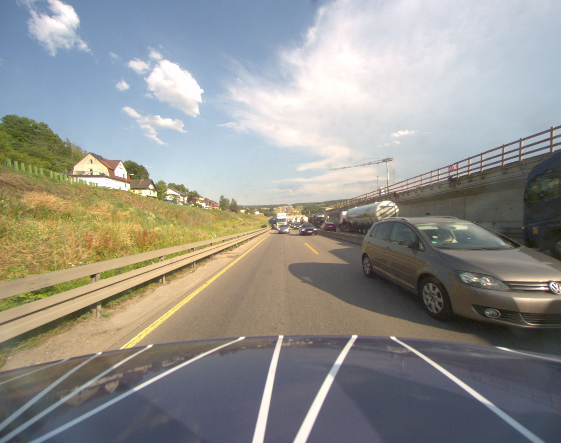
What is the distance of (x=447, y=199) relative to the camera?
71.1 ft

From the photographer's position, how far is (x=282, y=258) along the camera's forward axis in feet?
33.8

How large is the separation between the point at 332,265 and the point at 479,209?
58.3 feet

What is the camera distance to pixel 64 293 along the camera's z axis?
3.06 metres

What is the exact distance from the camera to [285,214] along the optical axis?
56.1 m

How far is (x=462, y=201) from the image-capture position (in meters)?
19.8

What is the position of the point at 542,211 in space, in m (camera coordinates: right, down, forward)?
(8.82, -0.33, 7.30)

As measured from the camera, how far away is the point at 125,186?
64.8 m

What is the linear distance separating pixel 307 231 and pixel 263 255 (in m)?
15.7

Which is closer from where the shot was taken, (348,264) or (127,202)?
(348,264)

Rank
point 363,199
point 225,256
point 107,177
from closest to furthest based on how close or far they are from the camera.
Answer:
point 225,256
point 363,199
point 107,177

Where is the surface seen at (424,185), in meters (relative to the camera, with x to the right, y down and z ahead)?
(15.66, -3.90, 23.63)

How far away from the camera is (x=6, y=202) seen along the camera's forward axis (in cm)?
1013

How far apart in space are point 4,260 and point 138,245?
4055 mm

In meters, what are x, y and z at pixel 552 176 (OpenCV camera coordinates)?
(8.80, -1.43, 7.05)

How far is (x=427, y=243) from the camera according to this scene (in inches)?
208

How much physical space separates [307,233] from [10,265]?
23.8 metres

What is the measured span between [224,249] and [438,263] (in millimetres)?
8665

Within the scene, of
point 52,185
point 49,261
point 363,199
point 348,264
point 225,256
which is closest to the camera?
point 49,261

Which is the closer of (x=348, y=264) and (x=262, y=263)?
(x=348, y=264)

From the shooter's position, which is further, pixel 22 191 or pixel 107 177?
pixel 107 177

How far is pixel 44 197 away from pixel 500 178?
91.4 ft

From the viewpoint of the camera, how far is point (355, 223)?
2699 cm
